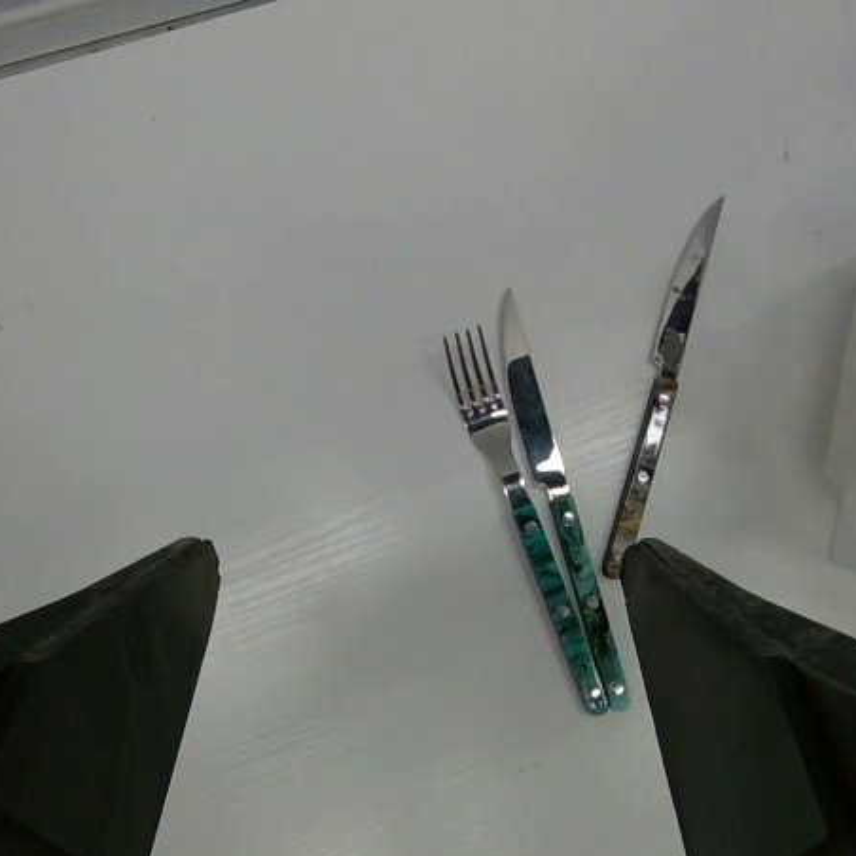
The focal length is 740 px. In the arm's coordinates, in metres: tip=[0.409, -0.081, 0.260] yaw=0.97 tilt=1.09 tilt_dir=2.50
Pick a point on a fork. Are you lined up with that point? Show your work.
Fork: at (489, 427)
Going straight down, the gripper lands at: (400, 587)
Offset right in the image ≈ 0.047 m
Offset up in the image ≈ 0.087 m
Image right, in the arm's axes = (cos(yaw), sin(yaw)) = (cos(0.97), sin(0.97)) = (0.565, 0.825)
Image up, in the arm's axes = (-sin(yaw), cos(yaw)) = (-0.825, 0.565)
Move = offset right · image right + offset up · image up = 0.047 · (0.565, 0.825) + 0.087 · (-0.825, 0.565) = (-0.045, 0.088) m
Goal = tip + move = (0.409, -0.081) + (-0.045, 0.088) = (0.364, 0.007) m
Distance to move = √((-0.045)² + 0.088²) = 0.099 m
Lined up (within 0.02 m)? 0.099 ≥ 0.02, so no
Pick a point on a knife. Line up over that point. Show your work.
Knife: at (535, 440)
Going straight down, the gripper lands at: (400, 587)
Offset right in the image ≈ 0.072 m
Offset up in the image ≈ 0.079 m
Image right, in the arm's axes = (cos(yaw), sin(yaw)) = (cos(0.97), sin(0.97)) = (0.565, 0.825)
Image up, in the arm's axes = (-sin(yaw), cos(yaw)) = (-0.825, 0.565)
Move = offset right · image right + offset up · image up = 0.072 · (0.565, 0.825) + 0.079 · (-0.825, 0.565) = (-0.024, 0.104) m
Goal = tip + move = (0.409, -0.081) + (-0.024, 0.104) = (0.385, 0.023) m
Distance to move = √((-0.024)² + 0.104²) = 0.107 m
Lined up already (within 0.02 m)? 0.107 ≥ 0.02, so no
